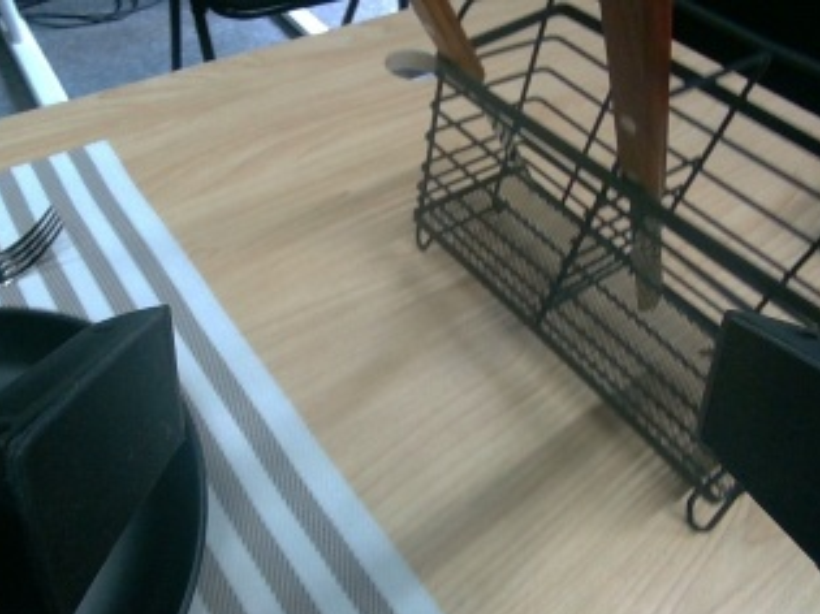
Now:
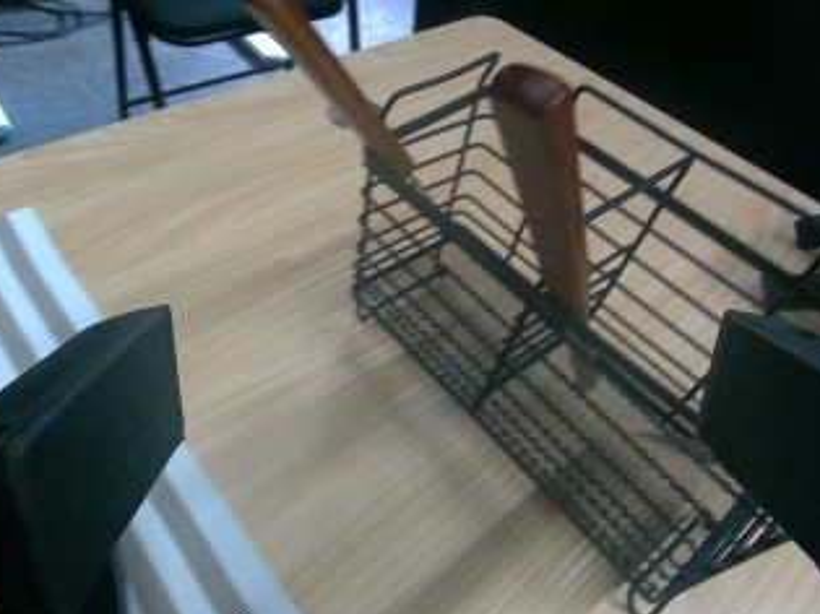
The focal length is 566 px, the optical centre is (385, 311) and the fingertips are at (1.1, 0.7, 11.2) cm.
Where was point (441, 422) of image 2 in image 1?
[499, 343]
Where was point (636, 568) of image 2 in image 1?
[705, 475]
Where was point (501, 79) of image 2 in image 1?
out of view
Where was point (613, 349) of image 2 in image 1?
[702, 234]
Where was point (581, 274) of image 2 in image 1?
[661, 153]
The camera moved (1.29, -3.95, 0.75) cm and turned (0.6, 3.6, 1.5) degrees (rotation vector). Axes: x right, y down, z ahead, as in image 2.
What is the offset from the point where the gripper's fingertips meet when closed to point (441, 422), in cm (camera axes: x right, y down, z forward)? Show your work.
Same point in image 1: (499, 343)
Lens distortion: small
With the camera's turn undone = (499, 343) rotated by (-0.6, -3.6, -1.5) degrees = (463, 346)
Disparity in y = 346 - 422 = -76 px
Pixels from centre = 346 - 311 = 35 px
Depth = (focal length · move down - pixels from centre · move ahead) / disparity = (566 · (-3.95) - 35 · 0.75) / (-76) = (-2235.7 - 26.25) / (-76) = -2261.95 / (-76) = 29.8 cm
Right of the camera = (x - centre x) · depth / focal length = (441 - 385) · 29.8 / 566 = 2.9 cm
Down from the camera = (y - centre y) · depth / focal length = (422 - 311) · 29.8 / 566 = 5.8 cm
Offset = (right, down, depth) - fingertips = (2.9, 5.8, 29.8) - (1.1, 0.7, 11.2) = (1.8, 5.1, 18.6) cm
Between the fingers? no
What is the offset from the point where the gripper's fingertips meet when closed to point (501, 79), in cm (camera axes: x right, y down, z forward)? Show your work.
Same point in image 1: out of view, so can't triangulate
Estimated depth ≈ 11.2 cm
Right of the camera = (x - centre x) · depth / focal length = (501 - 385) · 11.2 / 566 = 2.3 cm
Down from the camera = (y - centre y) · depth / focal length = (79 - 311) · 11.2 / 566 = -4.6 cm
Offset = (right, down, depth) - fingertips = (2.3, -4.6, 11.2) - (1.1, 0.7, 11.2) = (1.2, -5.3, 0.0) cm
Between the fingers? no
